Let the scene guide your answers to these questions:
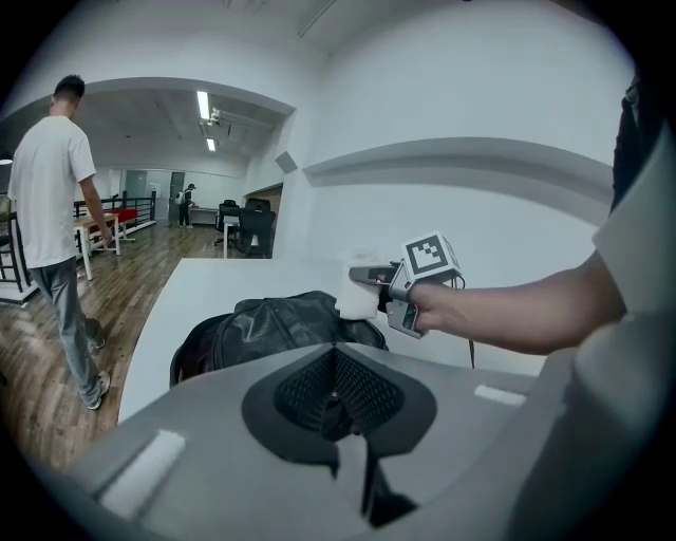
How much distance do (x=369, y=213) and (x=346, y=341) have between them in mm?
892

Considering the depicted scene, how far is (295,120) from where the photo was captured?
1.213 metres

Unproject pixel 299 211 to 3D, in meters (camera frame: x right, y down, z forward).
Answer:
(-0.333, -0.555, 1.561)

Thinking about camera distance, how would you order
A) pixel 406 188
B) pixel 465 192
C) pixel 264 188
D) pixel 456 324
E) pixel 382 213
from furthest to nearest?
pixel 264 188 → pixel 382 213 → pixel 406 188 → pixel 465 192 → pixel 456 324

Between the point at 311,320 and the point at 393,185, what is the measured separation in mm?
885

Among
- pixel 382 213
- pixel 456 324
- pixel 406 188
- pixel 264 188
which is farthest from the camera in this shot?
pixel 264 188

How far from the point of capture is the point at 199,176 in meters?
4.040

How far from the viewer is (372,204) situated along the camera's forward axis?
0.972 meters

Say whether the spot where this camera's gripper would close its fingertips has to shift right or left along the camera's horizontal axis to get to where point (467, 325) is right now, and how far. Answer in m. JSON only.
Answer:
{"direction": "right", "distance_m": 0.170}

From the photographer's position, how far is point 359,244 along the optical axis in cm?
106.3

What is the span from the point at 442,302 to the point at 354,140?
108.0 cm

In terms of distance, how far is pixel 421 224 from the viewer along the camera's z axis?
2.385 ft

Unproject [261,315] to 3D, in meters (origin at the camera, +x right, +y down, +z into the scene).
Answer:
(-0.147, 0.103, 0.309)

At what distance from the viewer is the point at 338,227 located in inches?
48.77

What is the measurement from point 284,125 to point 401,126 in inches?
60.91

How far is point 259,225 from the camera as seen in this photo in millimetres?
2094

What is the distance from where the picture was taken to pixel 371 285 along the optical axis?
0.984ft

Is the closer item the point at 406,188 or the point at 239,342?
the point at 239,342

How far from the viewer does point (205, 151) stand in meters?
3.827

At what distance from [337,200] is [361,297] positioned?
111.3 cm

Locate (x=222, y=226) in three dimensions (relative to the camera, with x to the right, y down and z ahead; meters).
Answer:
(-2.632, -0.950, 3.332)

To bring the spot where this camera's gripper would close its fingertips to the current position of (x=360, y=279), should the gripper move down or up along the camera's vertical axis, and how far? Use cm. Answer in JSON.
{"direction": "up", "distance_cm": 2.8}

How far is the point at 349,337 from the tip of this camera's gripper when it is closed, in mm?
198

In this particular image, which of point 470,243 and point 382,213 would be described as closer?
point 470,243

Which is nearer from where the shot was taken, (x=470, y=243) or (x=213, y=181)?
(x=470, y=243)

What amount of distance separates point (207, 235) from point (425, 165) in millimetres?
5385

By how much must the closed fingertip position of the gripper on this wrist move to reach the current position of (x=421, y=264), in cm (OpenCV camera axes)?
(12.3, -5.6, 10.5)
